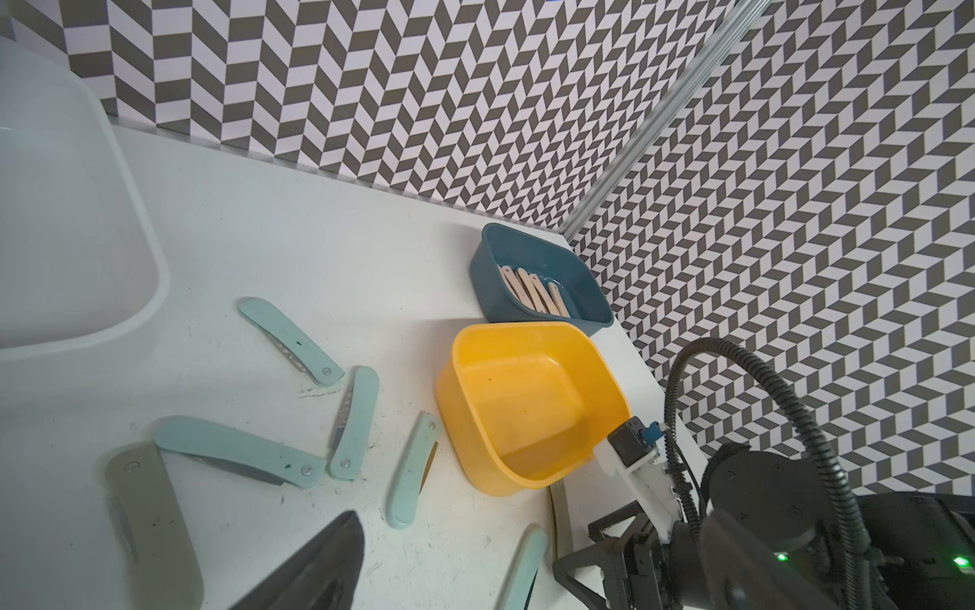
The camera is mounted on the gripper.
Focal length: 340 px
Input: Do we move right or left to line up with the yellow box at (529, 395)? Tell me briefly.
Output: Going by the photo, right.
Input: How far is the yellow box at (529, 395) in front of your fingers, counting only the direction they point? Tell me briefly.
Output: 11.9 inches ahead.
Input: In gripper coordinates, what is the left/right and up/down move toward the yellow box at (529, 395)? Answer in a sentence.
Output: The gripper should go 0.7 inches right and 7.5 inches down.
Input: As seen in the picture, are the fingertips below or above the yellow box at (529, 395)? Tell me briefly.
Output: In the picture, the fingertips are below the yellow box at (529, 395).
